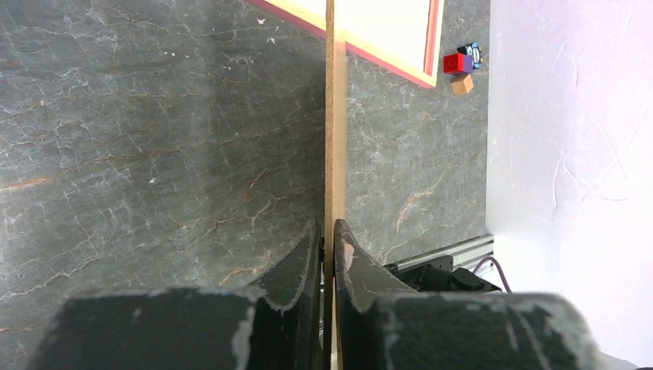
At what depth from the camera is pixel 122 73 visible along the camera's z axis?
31.3 centimetres

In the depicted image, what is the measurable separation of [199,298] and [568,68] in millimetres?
877

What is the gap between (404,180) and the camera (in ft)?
1.96

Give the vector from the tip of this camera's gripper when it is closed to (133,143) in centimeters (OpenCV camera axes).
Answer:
(-19.2, -6.0, 17.4)

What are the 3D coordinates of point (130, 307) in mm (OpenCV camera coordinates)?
(-20, 12, 33)

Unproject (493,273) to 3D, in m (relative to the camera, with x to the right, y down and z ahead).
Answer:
(0.410, 0.221, 0.842)

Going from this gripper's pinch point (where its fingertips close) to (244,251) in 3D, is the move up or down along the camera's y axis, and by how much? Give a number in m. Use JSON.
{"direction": "down", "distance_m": 0.061}

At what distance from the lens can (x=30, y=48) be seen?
10.71 inches

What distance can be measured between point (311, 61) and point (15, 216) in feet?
1.16

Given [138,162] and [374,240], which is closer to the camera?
[138,162]

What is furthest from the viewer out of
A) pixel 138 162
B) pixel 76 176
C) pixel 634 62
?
pixel 634 62

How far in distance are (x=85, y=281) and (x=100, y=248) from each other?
0.103 feet

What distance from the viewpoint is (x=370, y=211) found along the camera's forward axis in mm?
542

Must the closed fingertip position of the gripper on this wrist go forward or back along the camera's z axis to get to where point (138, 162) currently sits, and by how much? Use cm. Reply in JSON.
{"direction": "forward", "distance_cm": 17.7}

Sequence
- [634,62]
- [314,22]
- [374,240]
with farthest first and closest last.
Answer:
[634,62] → [374,240] → [314,22]

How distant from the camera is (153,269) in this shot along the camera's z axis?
34.0 centimetres

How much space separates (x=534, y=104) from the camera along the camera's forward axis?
29.46 inches

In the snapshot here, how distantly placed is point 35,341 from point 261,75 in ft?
1.11

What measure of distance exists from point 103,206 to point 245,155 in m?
0.15

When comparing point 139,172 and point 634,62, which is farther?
point 634,62

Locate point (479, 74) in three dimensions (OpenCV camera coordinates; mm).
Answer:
(337, -255, 755)

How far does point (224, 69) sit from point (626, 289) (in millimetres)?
821

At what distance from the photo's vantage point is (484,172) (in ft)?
2.60

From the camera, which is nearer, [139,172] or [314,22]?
[139,172]

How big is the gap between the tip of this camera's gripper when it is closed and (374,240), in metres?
0.42

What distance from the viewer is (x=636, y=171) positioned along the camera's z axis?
62.5cm

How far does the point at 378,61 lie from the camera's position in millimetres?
532
